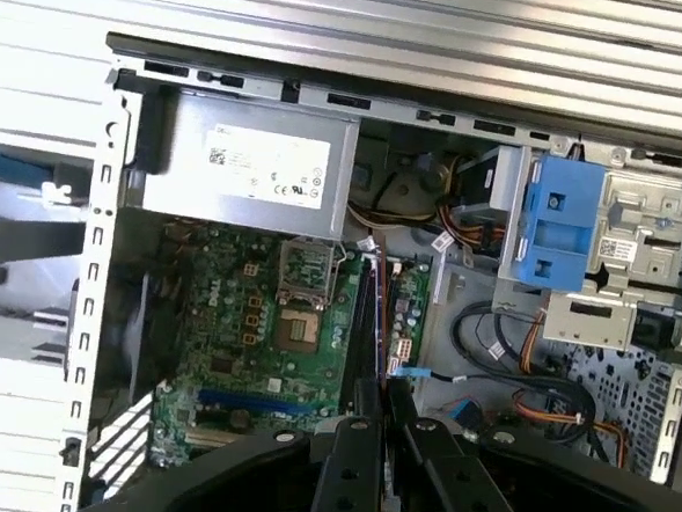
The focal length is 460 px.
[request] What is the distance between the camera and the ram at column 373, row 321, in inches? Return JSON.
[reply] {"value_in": 17.3}
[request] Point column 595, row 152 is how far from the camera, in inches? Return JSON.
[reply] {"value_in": 11.3}
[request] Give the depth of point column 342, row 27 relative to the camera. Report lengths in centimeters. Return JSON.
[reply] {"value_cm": 44.1}
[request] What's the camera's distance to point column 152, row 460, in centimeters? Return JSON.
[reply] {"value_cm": 45.1}
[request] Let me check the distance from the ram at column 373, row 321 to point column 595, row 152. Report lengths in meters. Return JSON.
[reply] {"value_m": 0.239}
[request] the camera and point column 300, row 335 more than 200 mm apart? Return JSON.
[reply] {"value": true}
